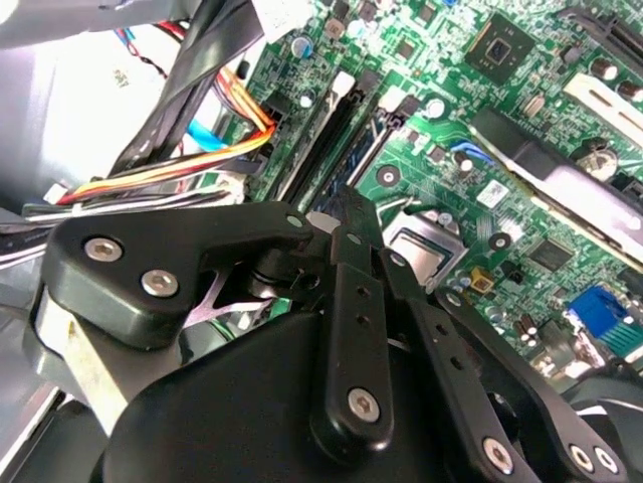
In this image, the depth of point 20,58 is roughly 19.2 cm.
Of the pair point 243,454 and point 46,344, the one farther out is point 46,344.
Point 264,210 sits 11.7 cm from the camera.
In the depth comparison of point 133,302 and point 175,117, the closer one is point 133,302.
